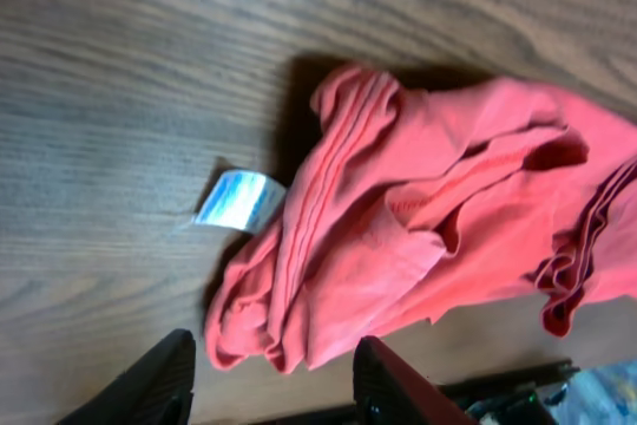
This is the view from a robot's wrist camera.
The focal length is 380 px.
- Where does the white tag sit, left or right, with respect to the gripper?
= left
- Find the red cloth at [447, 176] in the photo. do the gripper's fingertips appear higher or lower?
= lower
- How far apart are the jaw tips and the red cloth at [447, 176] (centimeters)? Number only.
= 9.9
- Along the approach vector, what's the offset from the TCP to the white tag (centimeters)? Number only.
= 9.3
